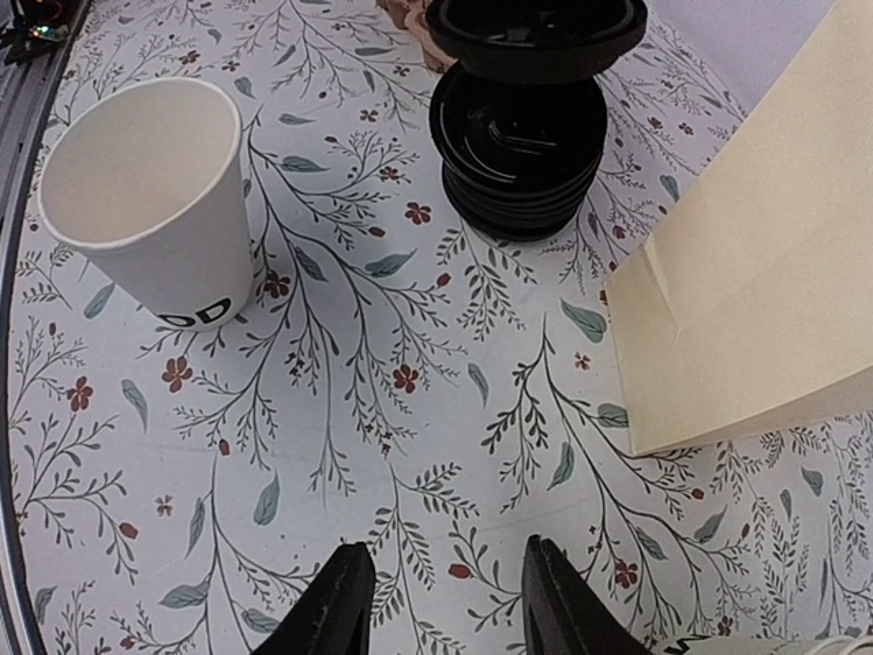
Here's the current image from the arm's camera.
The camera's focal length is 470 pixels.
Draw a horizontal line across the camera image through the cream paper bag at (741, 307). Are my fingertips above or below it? The fingertips appear below the cream paper bag at (741, 307) in the camera image.
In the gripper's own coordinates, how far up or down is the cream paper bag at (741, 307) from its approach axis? It's 0.9 in up in the gripper's frame.
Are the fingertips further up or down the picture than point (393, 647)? The fingertips are further up in the picture.
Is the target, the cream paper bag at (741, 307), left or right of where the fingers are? That's right.
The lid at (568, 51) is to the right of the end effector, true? Yes
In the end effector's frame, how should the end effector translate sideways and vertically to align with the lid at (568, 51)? You'd move 1.9 in right and 4.6 in up.
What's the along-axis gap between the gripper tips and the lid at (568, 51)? Approximately 4.6 in.
